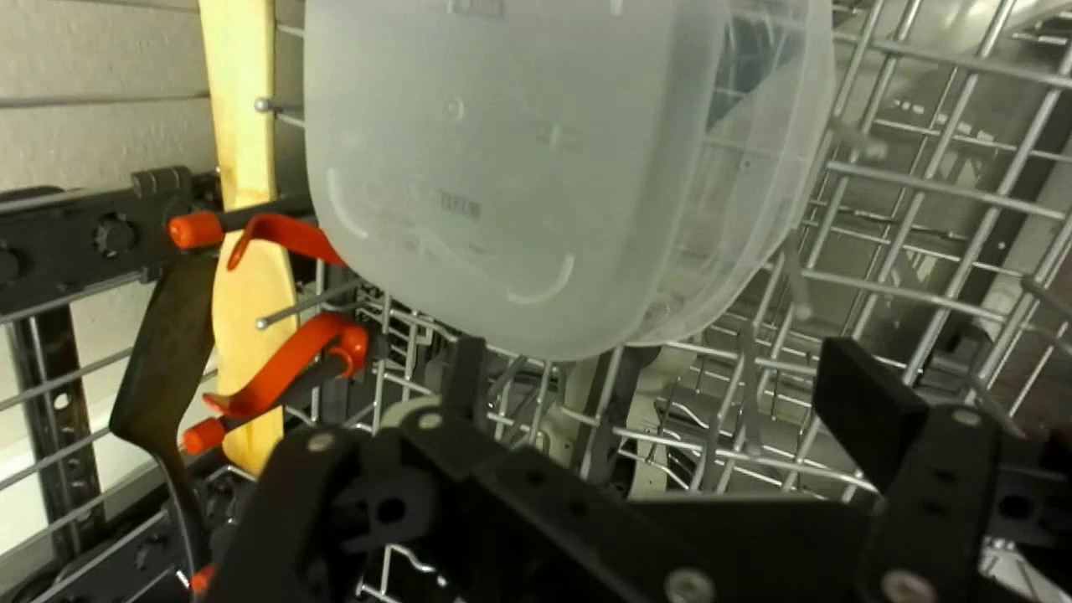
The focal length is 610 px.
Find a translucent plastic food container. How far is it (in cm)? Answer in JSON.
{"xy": [486, 167], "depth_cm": 17.5}
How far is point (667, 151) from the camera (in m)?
0.153
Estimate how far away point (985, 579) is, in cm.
7.7
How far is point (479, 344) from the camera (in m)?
0.150
